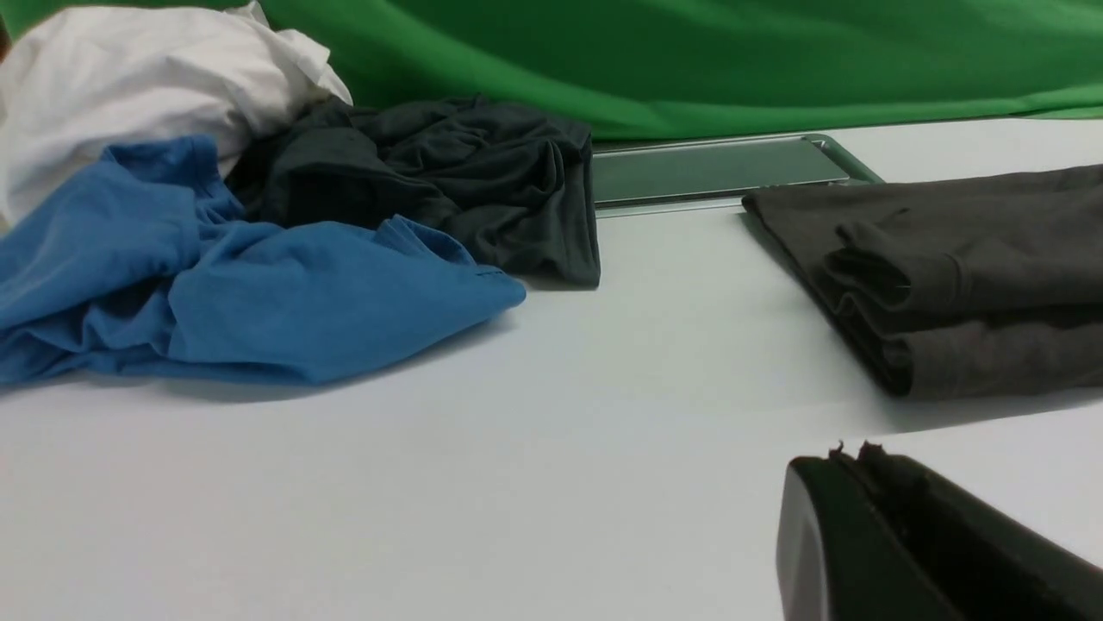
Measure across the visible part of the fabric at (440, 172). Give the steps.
Actual size ~ 21.9 cm
Endpoints: (271, 138), (593, 204)
Size in pixels = sqrt((593 - 271)**2 + (204 - 138)**2) = 329 px
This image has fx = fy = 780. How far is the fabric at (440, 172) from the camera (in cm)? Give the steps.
Depth = focal length * actual size / size in pixels = 780 * 21.9 / 329 = 51.9 cm
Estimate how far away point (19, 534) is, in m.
0.31
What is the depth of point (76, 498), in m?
0.33
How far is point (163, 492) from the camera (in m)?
0.33
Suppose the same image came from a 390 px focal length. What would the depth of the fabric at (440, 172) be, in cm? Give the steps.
Depth = focal length * actual size / size in pixels = 390 * 21.9 / 329 = 26.0 cm
